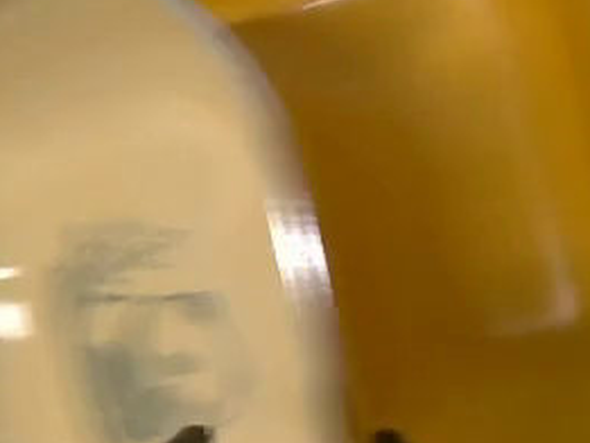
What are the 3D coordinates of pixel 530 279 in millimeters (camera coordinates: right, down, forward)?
(55, 14, 205)

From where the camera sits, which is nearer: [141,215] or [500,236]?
[141,215]

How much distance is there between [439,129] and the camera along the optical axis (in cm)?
21.5

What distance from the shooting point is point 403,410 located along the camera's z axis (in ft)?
0.70

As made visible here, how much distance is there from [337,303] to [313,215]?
2.3 cm

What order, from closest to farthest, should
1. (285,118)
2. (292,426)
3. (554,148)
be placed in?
(292,426) → (554,148) → (285,118)

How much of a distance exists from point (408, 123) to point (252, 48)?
45 millimetres

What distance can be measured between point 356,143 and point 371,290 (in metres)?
0.04

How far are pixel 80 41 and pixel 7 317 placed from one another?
5.8 cm

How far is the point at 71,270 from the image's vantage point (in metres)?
0.18

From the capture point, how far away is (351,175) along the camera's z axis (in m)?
0.22

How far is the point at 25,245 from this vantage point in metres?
0.18

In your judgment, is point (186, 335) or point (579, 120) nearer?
point (186, 335)

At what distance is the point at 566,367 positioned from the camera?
0.20 meters

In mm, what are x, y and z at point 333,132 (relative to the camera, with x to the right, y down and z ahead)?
(10, -22, 224)

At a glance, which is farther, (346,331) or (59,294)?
(346,331)

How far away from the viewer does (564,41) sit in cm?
19.3

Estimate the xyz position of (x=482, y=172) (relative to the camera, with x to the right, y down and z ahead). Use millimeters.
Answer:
(44, -11, 211)

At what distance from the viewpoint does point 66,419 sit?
0.597 ft

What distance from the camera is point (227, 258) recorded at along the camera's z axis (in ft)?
0.56

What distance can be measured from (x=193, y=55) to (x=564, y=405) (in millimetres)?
114

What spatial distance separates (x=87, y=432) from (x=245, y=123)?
2.81 inches

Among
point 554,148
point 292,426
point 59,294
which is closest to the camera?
point 292,426
